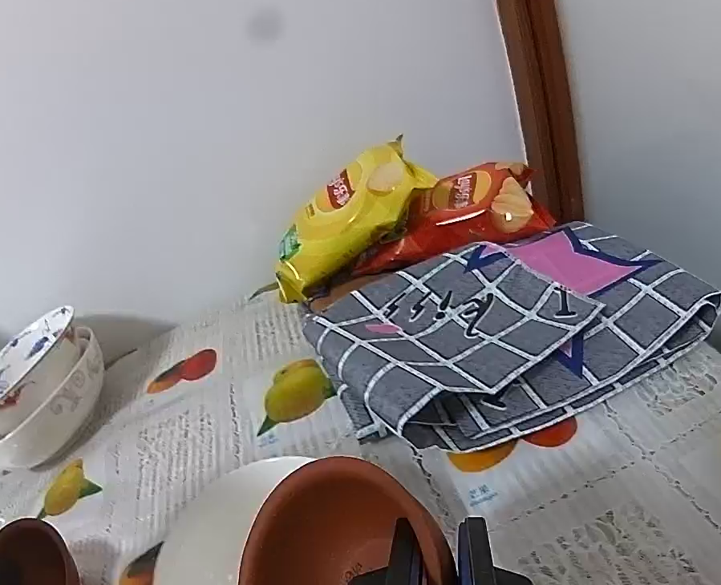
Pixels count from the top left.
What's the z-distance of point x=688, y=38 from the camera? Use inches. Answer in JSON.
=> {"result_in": 13}
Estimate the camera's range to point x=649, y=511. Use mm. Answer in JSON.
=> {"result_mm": 204}
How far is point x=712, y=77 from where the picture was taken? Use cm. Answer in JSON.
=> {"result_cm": 32}
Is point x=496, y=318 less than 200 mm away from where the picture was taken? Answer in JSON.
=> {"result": false}
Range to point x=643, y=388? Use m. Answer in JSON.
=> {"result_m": 0.28}
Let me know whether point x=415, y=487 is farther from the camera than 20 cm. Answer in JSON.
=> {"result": true}
